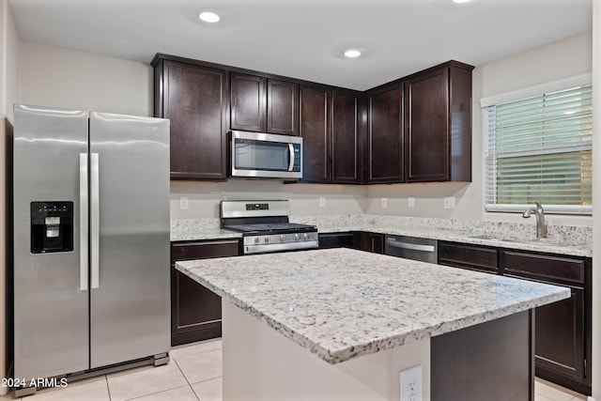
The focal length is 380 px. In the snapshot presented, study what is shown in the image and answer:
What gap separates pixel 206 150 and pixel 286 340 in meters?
2.48

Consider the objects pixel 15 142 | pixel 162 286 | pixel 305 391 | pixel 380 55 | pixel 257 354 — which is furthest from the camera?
pixel 380 55

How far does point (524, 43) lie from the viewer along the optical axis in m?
3.01

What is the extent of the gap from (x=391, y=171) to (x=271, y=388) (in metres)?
3.02

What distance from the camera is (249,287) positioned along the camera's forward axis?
125 cm

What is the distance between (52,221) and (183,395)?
1.35 meters

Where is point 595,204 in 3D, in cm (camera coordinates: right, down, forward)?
(170, 2, 221)

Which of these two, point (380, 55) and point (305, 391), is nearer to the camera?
point (305, 391)

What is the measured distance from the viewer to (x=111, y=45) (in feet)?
10.1

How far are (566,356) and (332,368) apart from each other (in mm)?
2129

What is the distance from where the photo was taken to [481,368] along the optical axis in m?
1.14

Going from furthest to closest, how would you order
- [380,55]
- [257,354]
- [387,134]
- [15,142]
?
1. [387,134]
2. [380,55]
3. [15,142]
4. [257,354]

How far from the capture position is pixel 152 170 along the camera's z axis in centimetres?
272

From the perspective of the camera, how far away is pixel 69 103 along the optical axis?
10.5 ft

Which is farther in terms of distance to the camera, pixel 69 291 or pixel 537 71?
pixel 537 71

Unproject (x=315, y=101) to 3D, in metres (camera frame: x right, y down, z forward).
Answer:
(0.15, -1.04, 4.04)

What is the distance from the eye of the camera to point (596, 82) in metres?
2.19

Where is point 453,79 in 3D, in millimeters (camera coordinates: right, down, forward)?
(1352, -1073, 3406)

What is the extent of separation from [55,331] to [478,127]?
3675 mm

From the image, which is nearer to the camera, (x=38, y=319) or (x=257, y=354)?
(x=257, y=354)

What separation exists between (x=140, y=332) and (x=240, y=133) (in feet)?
5.99

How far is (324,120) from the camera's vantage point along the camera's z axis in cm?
410

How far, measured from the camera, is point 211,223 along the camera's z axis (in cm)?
374
